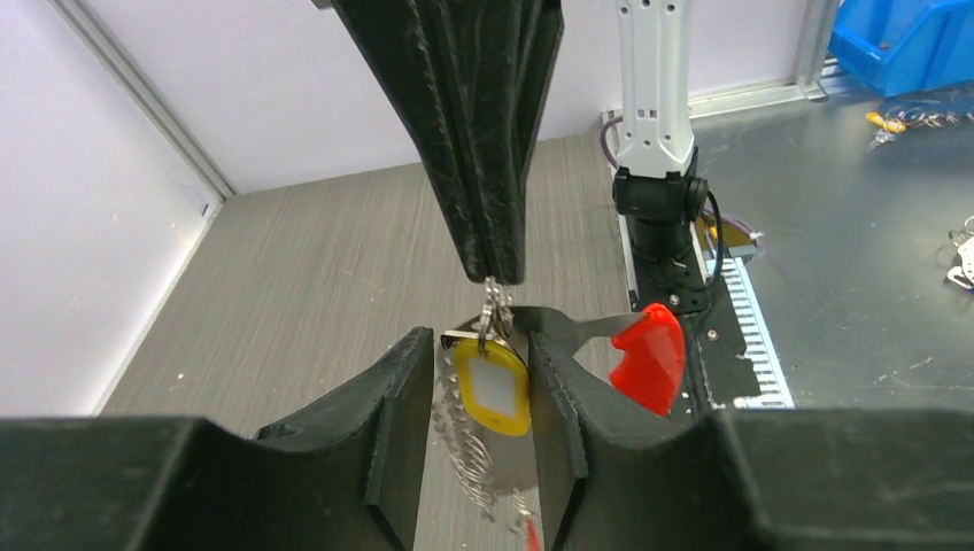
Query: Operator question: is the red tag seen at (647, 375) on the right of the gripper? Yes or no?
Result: yes
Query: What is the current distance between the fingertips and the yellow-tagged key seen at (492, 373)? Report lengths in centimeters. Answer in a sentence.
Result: The distance separating the yellow-tagged key seen at (492, 373) from the fingertips is 1.5 cm.
